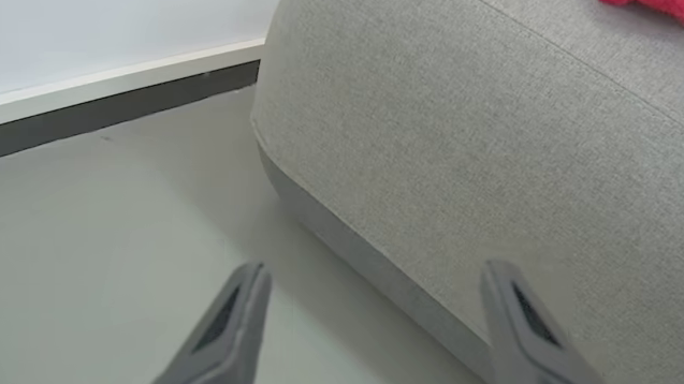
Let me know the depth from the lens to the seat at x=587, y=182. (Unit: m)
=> About 0.336 meters
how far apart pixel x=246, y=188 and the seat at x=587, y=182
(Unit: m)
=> About 0.417 meters
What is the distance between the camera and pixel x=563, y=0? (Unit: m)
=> About 0.370 meters
